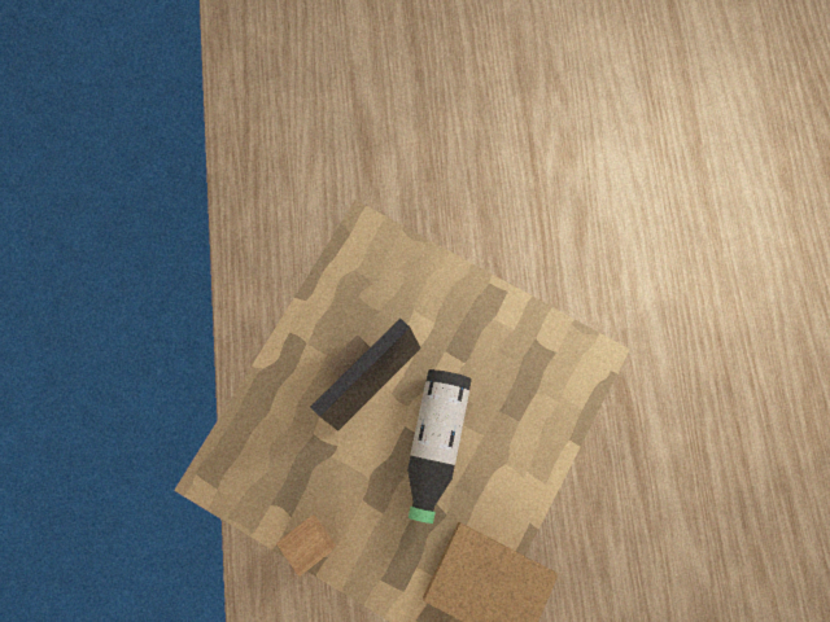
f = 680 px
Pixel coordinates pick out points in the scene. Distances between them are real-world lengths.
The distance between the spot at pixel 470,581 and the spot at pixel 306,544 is 19.2 cm.
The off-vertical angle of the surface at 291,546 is 90°.
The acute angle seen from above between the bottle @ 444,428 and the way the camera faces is 9°.
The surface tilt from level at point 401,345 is 73°.
